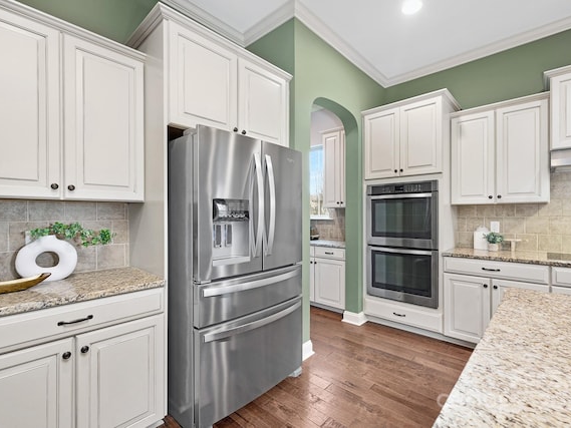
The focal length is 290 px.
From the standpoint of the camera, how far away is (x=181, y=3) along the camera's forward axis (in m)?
2.45

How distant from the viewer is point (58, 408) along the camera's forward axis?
143 cm

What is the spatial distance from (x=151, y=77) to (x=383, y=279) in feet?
9.57

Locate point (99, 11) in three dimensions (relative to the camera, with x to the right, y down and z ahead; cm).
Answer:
(-132, -145, 210)

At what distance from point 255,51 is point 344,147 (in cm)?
167

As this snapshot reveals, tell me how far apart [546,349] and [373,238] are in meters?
2.56

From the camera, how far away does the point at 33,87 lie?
5.31 ft

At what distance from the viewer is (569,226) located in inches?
106

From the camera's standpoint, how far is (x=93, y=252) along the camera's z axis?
80.5 inches

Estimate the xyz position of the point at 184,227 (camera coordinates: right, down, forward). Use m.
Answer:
(-0.60, 0.08, 1.74)

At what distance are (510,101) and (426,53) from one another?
1.05 metres

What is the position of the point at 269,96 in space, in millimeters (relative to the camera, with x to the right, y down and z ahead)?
(-127, -961, 2368)

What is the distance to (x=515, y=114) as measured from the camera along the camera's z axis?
2.75 metres

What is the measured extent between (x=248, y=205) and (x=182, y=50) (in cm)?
107

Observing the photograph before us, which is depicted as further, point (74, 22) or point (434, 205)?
point (434, 205)

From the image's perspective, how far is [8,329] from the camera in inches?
51.4

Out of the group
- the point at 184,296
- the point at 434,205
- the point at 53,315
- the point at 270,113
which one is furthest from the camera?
the point at 434,205

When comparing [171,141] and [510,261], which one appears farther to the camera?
[510,261]

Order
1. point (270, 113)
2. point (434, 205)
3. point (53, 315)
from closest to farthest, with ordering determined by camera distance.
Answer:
1. point (53, 315)
2. point (270, 113)
3. point (434, 205)

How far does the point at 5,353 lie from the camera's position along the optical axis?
131 centimetres

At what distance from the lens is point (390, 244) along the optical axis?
10.5 ft

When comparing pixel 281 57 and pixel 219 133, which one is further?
pixel 281 57

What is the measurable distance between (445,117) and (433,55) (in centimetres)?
88
